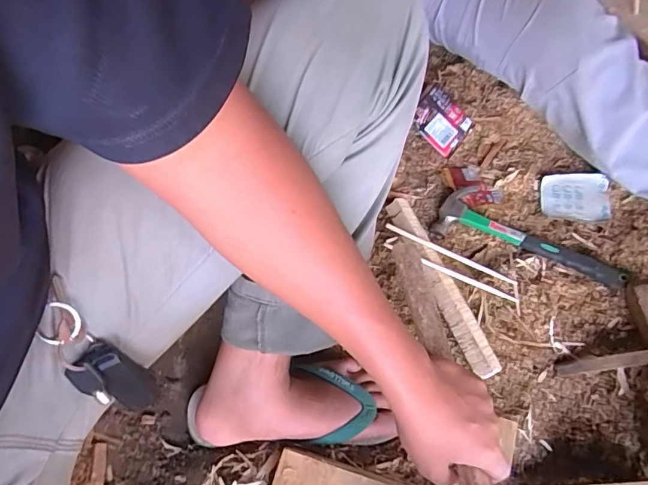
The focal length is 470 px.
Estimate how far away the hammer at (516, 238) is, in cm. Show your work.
Edges: (437, 213), (628, 276)
Physical span parallel to the image plane ≈ 28.3 cm
Span in the image = √((628 − 437)² + (276 − 213)²) = 201 px
Distance from the camera = focal length × physical span ÷ span in the image = 470 × 28.3 ÷ 201 = 66.2 cm
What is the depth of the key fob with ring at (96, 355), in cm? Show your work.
Edges: (46, 302), (150, 409)
Physical span parallel to the image plane ≈ 11.3 cm
Span in the image = √((150 − 46)² + (409 − 302)²) = 149 px
Distance from the camera = focal length × physical span ÷ span in the image = 470 × 11.3 ÷ 149 = 35.6 cm
